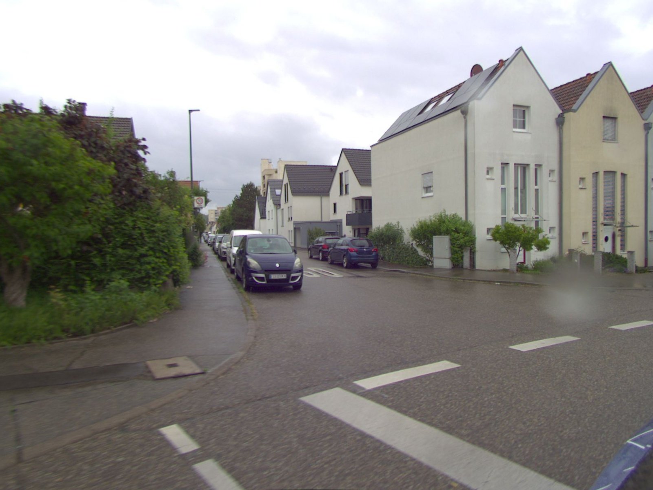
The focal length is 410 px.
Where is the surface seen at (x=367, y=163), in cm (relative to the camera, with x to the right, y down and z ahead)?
(391, -751, 3905)

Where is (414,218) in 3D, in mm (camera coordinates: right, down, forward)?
(5026, -1452, 23309)

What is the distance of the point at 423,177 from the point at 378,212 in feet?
17.6

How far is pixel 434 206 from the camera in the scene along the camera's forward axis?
21636 millimetres

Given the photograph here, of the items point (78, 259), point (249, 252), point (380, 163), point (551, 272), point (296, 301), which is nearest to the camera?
point (78, 259)

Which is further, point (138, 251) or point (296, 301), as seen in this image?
point (296, 301)

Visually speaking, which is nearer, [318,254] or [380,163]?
[318,254]

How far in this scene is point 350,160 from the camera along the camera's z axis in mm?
38920

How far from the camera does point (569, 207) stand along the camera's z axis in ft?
66.3

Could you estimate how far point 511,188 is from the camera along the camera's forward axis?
764 inches

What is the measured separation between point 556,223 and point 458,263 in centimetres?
597

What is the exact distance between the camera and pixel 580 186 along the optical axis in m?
20.1

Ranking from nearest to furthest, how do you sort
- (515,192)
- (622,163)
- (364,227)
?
(515,192), (622,163), (364,227)

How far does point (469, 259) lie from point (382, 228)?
20.5 feet

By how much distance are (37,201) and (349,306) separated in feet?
21.0

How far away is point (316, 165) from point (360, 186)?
46.3 ft

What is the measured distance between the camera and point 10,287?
641 centimetres

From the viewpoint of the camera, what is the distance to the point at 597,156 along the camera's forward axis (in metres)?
20.5

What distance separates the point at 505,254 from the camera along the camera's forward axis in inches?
761

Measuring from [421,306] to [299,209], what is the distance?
37419mm

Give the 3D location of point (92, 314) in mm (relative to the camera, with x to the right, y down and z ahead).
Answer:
(-3664, 1046, 6233)

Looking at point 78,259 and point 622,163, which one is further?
point 622,163

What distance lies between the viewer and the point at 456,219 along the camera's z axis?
1864cm
